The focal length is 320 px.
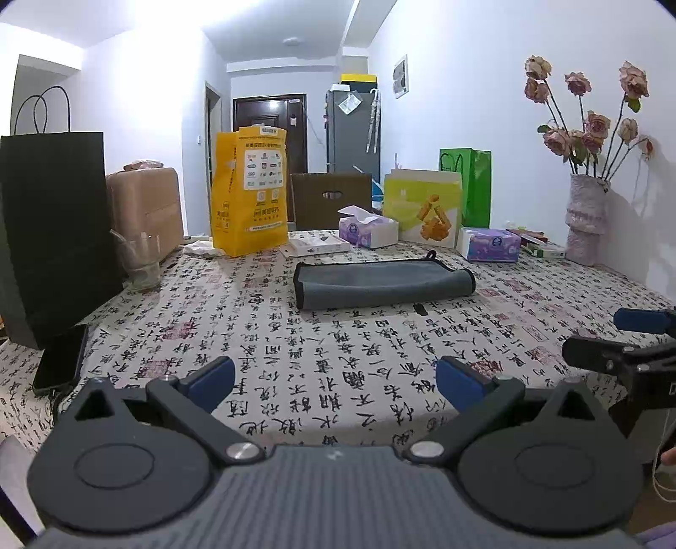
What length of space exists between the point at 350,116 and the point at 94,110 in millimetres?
2671

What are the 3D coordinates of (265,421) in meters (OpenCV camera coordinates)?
(-0.063, 0.124, 0.255)

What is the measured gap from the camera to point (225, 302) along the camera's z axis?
491 millimetres

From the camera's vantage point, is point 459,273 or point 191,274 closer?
point 459,273

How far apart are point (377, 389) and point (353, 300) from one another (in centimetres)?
18.5

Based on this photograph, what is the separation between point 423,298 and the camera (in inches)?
19.11

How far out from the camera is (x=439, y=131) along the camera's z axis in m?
1.770

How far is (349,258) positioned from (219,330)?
37.6cm

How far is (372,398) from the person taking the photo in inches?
11.27

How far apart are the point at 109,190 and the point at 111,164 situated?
261.6cm

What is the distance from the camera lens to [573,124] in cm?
71.0

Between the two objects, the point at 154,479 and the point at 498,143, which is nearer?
the point at 154,479

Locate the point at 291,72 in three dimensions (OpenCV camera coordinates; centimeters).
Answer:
(-71.7, -335.3, 420.4)

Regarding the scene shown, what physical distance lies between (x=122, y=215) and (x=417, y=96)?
2193 millimetres

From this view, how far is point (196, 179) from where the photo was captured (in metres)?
3.101

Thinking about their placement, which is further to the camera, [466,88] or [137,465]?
[466,88]

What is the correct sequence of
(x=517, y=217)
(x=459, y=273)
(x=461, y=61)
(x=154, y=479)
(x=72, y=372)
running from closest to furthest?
(x=154, y=479) → (x=72, y=372) → (x=459, y=273) → (x=517, y=217) → (x=461, y=61)

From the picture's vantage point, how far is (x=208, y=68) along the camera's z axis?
305.1 cm

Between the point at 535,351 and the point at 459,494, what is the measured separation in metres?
0.378

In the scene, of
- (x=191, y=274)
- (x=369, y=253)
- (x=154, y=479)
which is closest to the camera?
(x=154, y=479)

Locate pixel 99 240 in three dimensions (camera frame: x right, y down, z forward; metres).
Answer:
(-0.439, -0.076, 0.460)

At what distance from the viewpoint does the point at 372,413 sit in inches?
10.51

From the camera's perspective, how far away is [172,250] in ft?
2.492
